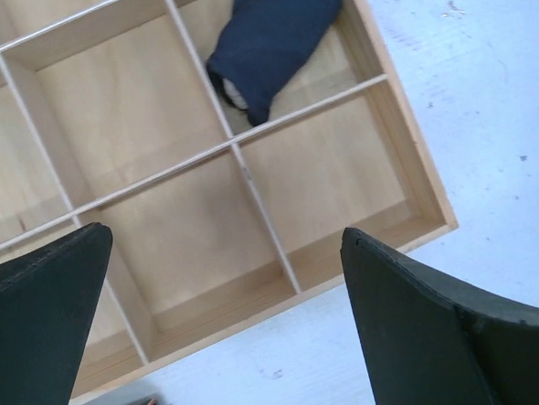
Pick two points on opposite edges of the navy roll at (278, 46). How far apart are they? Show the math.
Real span ≈ 5.7 cm
Endpoints: (231, 14), (304, 64)
Span in the image = √((304 - 231)² + (64 - 14)²) = 88 px
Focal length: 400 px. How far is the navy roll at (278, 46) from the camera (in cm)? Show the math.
Distance = focal length × real span / span in the image = 400 × 5.7 / 88 = 25.9 cm
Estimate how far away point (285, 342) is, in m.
0.308
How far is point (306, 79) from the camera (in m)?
0.295
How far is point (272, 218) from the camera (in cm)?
29.9
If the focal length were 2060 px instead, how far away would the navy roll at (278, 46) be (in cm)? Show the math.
Distance = focal length × real span / span in the image = 2060 × 5.7 / 88 = 133.4 cm
